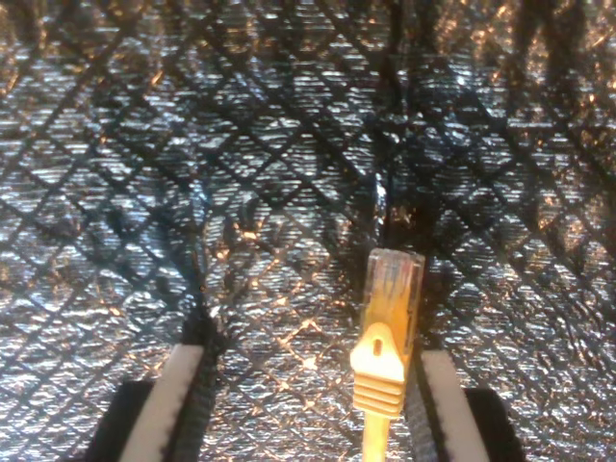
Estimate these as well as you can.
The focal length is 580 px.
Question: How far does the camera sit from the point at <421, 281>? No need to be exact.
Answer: Roughly 0.12 m.

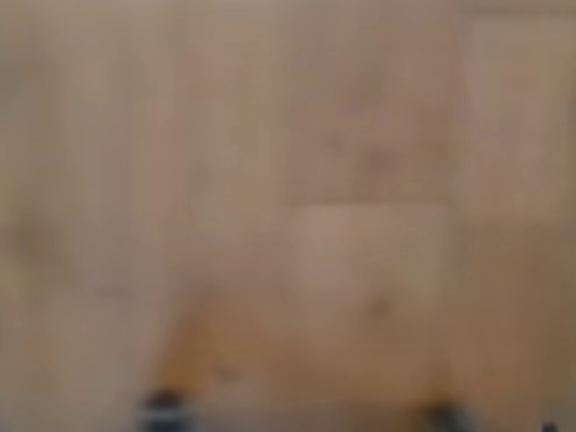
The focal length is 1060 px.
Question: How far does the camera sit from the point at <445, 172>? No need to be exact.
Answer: Roughly 0.35 m.

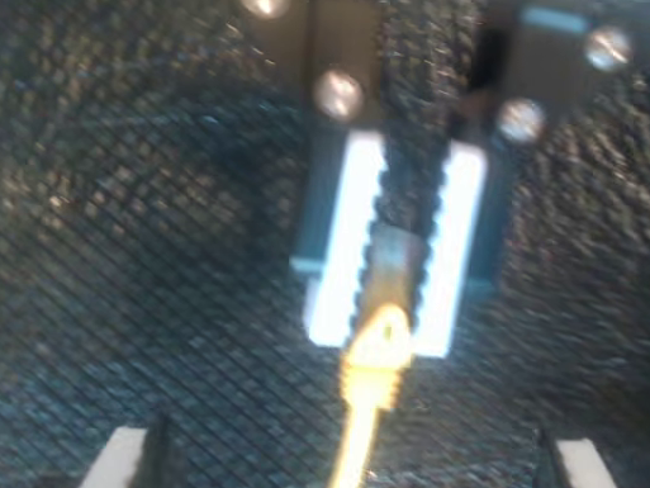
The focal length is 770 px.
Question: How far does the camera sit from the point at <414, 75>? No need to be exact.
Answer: Roughly 0.45 m.

